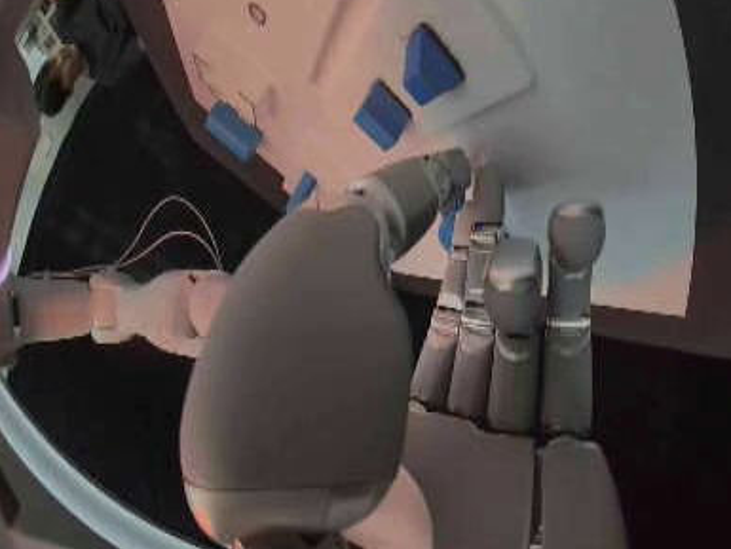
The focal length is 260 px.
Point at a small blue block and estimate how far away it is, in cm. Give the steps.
Pixel: (431, 71)
Edge pixels: (409, 45), (444, 92)
Apparent size = sqrt((444 - 409)**2 + (92 - 45)**2) = 59 px
Actual size ~ 1.9 cm
Distance from the camera = focal length * actual size / apparent size = 260 * 1.9 / 59 = 8.4 cm
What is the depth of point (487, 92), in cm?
8.8
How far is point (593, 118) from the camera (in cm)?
7.5
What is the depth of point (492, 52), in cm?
7.5
